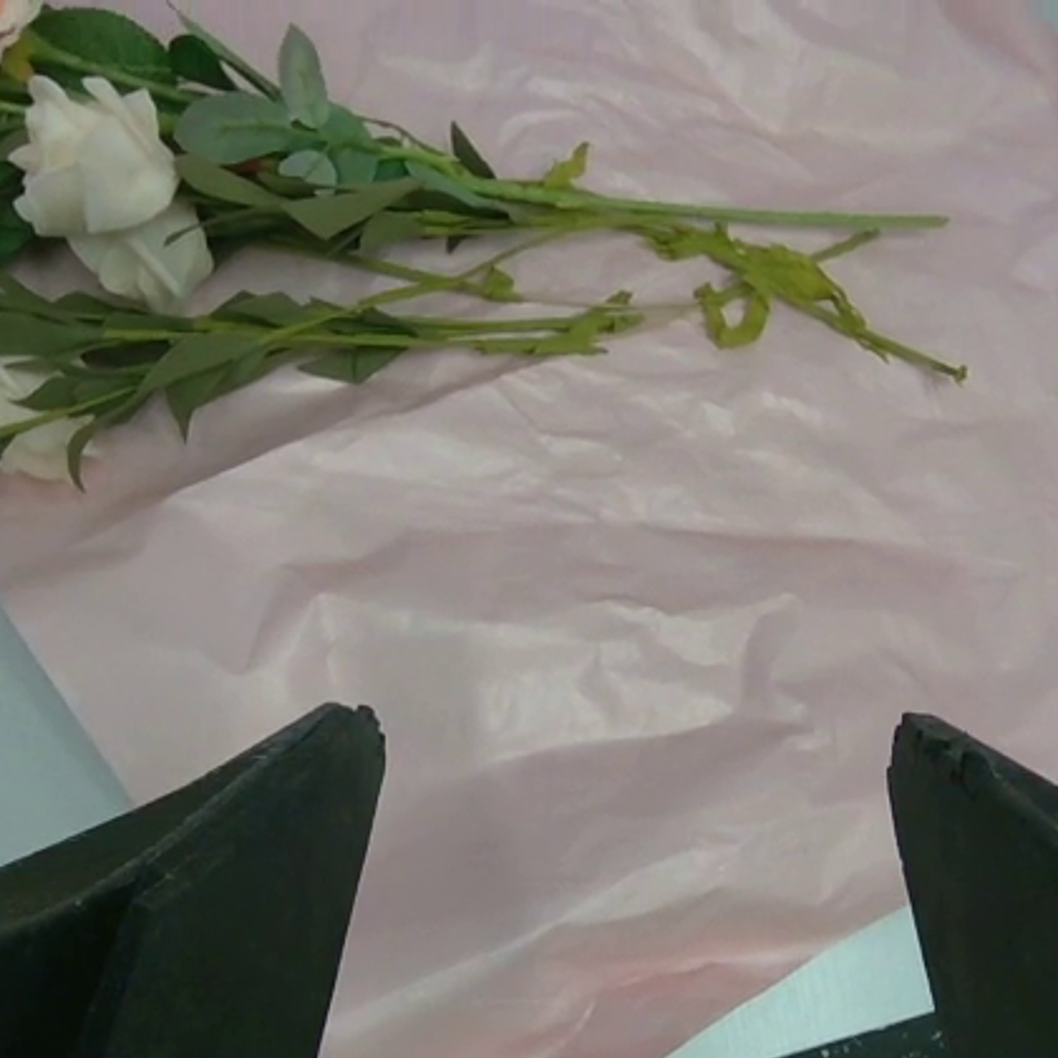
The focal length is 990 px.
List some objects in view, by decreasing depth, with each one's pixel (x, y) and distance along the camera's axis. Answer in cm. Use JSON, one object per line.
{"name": "white rose", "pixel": [159, 263], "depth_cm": 30.4}
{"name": "white rose", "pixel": [102, 164], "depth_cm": 26.3}

